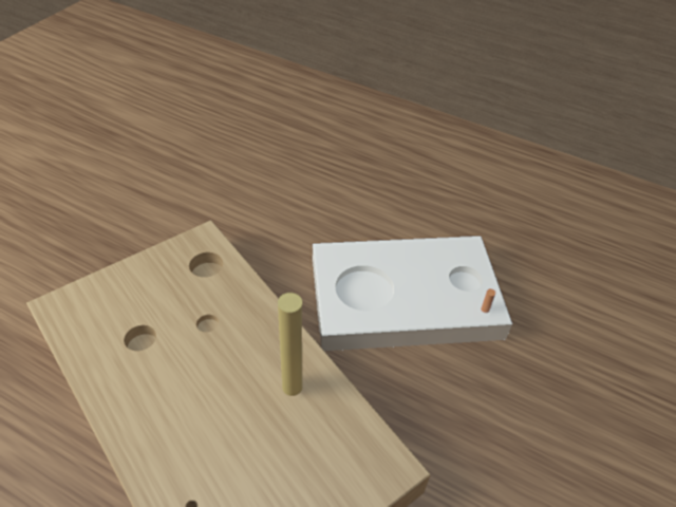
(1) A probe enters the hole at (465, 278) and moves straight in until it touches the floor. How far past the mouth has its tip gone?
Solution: 0.5 centimeters.
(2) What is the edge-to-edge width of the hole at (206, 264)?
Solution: 1.6 centimeters.
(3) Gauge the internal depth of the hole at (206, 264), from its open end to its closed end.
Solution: 0.8 centimeters.
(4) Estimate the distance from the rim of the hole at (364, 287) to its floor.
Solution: 0.4 centimeters.
